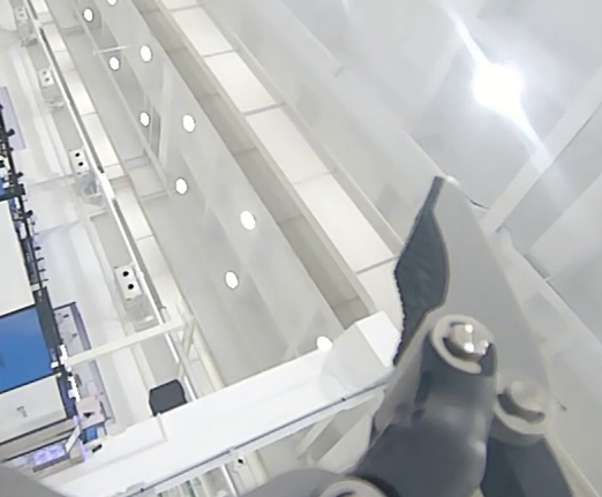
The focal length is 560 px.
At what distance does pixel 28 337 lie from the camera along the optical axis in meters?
4.319

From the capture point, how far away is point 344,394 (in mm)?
6454

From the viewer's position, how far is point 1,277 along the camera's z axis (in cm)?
357.2

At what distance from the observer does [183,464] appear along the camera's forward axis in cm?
617.8

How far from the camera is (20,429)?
18.274ft

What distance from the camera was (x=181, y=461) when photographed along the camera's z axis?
6185 mm
